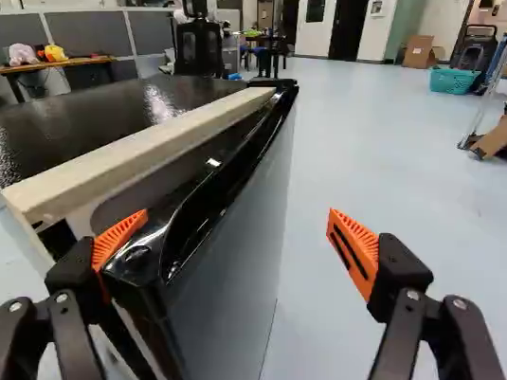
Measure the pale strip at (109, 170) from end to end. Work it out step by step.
Physical size ≈ 34.8 cm
Edges: (14, 211), (262, 106)
Size in pixels = √((262 - 14)² + (211 - 106)²) = 269 px
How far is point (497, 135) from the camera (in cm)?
163.8
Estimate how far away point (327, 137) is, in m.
2.138
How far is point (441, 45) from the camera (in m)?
4.944
